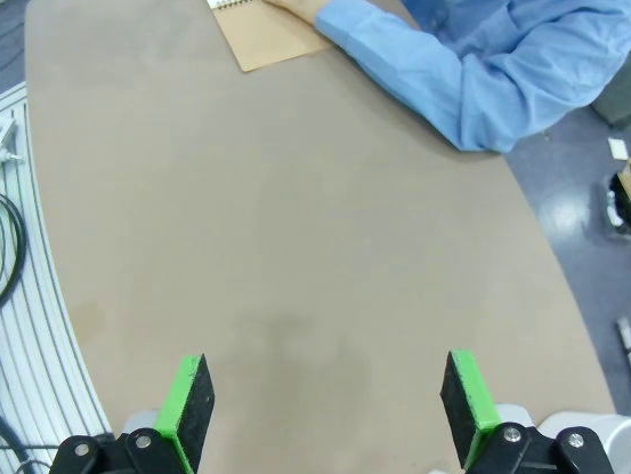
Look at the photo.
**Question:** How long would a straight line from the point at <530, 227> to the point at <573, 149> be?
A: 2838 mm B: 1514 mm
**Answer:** B

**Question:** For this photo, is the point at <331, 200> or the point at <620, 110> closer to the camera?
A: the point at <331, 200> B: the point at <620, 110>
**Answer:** A

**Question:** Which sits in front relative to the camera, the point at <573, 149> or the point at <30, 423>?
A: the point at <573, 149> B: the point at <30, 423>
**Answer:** B

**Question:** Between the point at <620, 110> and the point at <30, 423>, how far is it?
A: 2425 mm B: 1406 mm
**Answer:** A

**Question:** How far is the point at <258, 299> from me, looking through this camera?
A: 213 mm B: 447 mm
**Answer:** B

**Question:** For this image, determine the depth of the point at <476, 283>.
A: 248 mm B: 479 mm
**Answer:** B

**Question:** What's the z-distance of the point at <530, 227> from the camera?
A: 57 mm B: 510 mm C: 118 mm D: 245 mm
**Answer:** B

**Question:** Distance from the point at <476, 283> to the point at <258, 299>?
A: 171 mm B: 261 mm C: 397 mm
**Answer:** B

